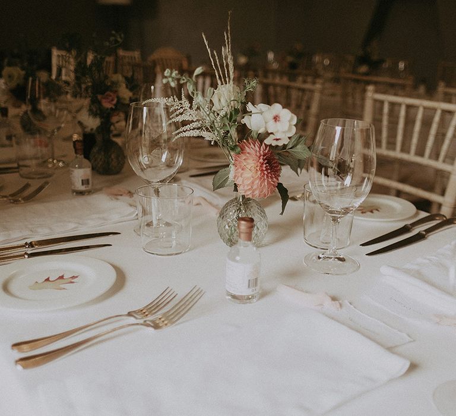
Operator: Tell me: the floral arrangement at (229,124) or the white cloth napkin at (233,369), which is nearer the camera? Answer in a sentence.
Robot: Between the floral arrangement at (229,124) and the white cloth napkin at (233,369), the lens is nearest to the white cloth napkin.
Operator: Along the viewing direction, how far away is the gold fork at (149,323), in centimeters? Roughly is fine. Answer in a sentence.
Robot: The gold fork at (149,323) appears at a camera distance of 81 cm.
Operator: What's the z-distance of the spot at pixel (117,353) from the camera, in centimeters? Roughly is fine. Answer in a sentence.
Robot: In camera coordinates, the spot at pixel (117,353) has a depth of 77 cm.
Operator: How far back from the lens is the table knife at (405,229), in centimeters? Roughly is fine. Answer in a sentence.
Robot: The table knife at (405,229) is at a depth of 108 cm.
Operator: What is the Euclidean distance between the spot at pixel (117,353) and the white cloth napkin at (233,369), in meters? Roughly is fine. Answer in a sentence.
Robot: Going straight from the spot at pixel (117,353) to the white cloth napkin at (233,369) covers 0.12 m.
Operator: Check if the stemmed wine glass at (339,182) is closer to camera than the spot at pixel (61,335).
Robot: no
